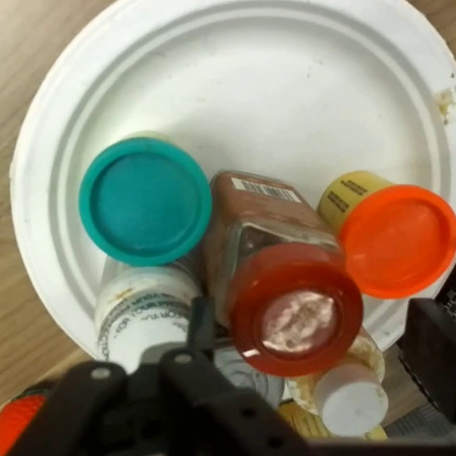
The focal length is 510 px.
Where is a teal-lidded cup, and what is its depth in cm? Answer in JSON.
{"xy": [145, 202], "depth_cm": 20.0}
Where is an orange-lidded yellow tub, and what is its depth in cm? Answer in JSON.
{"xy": [398, 241], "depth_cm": 21.6}
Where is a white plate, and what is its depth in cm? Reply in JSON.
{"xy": [258, 91], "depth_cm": 23.5}
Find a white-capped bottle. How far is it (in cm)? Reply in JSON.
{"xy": [350, 401], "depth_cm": 19.2}
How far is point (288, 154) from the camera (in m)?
0.250
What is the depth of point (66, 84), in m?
0.209
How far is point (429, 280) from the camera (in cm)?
22.5
